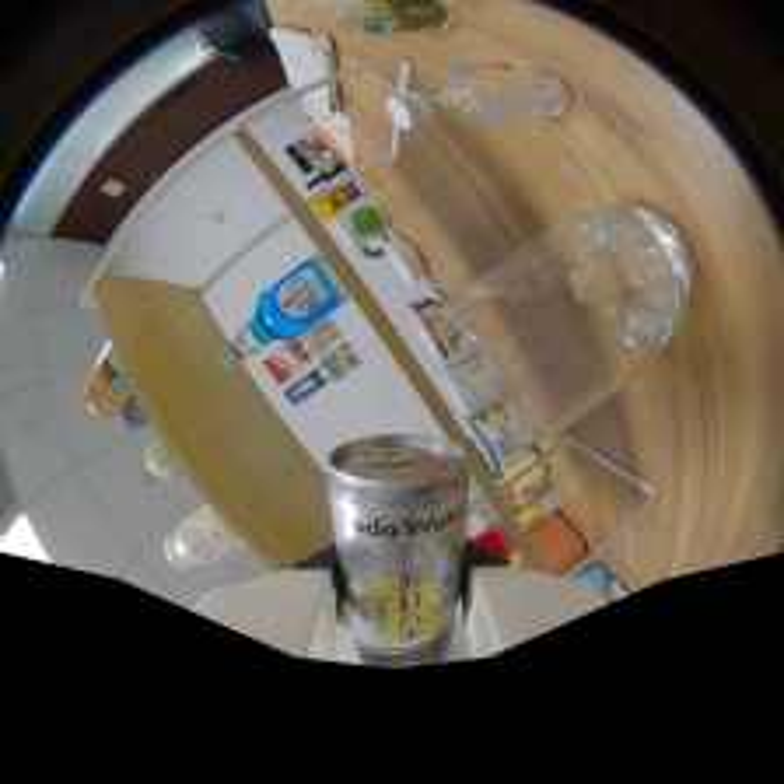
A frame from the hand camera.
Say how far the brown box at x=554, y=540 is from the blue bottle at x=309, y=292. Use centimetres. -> about 78 centimeters
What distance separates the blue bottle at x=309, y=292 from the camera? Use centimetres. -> about 17 centimeters
